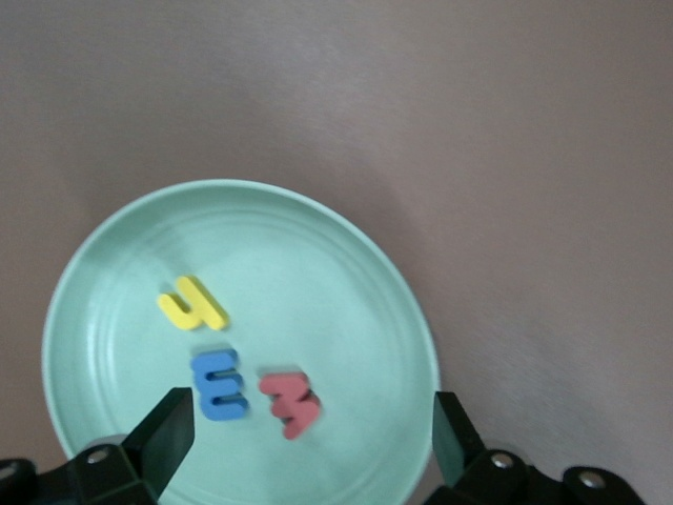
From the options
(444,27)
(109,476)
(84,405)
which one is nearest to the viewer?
(109,476)

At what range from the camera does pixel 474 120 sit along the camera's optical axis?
0.196 m

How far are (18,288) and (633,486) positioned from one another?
0.354 m

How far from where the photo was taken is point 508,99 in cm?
19.3

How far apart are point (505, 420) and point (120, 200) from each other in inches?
9.34

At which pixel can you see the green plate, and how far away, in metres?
[315,264], 0.205 metres

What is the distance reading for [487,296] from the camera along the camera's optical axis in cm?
20.4

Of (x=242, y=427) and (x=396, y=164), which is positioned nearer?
(x=396, y=164)

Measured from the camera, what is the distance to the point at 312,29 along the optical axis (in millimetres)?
200

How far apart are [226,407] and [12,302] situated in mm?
146

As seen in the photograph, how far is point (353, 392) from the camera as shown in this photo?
0.212 m

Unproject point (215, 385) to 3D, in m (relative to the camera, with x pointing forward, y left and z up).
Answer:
(0.215, 0.066, -0.068)

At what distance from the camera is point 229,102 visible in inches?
8.23

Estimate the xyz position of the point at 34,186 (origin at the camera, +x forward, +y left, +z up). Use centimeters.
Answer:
(22.8, 17.3, 4.0)

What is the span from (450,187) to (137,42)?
179 millimetres

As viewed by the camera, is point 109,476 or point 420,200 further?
point 420,200

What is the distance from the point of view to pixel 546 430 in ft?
0.684

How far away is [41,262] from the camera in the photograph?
0.233 metres
